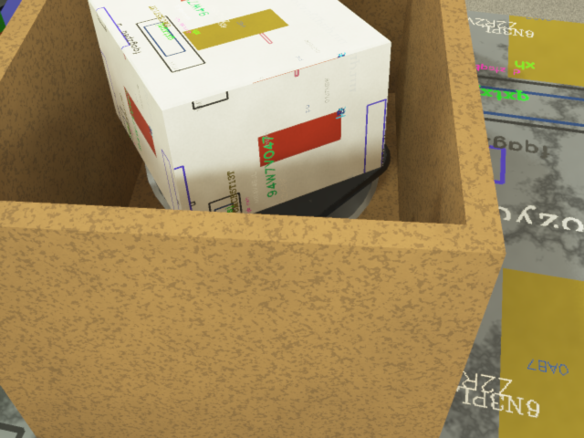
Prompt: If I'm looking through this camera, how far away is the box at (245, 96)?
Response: 9.7 inches

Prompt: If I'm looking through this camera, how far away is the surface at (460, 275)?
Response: 8.8 inches

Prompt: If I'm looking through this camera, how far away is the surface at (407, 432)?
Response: 12.4 inches

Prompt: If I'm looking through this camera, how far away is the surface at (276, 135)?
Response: 10.4 inches

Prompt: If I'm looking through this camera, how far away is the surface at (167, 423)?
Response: 12.9 inches

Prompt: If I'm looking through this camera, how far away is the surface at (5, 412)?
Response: 14.3 inches

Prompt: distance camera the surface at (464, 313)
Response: 9.4 inches

